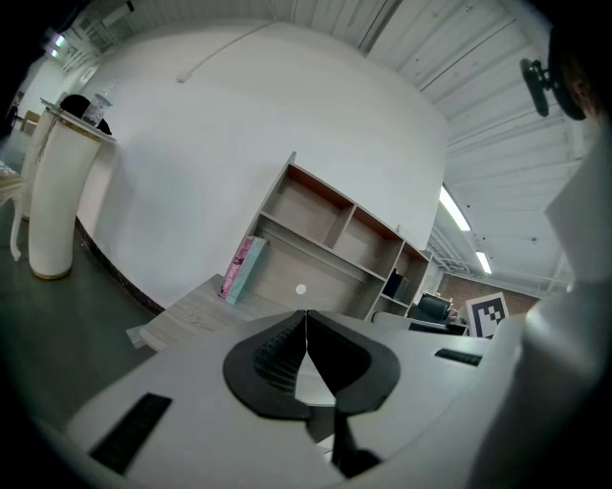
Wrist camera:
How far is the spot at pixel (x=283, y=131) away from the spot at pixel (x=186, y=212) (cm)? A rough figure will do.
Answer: 60
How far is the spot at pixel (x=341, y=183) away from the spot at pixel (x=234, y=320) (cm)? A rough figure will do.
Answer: 72
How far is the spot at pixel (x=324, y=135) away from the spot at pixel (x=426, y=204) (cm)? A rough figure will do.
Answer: 78
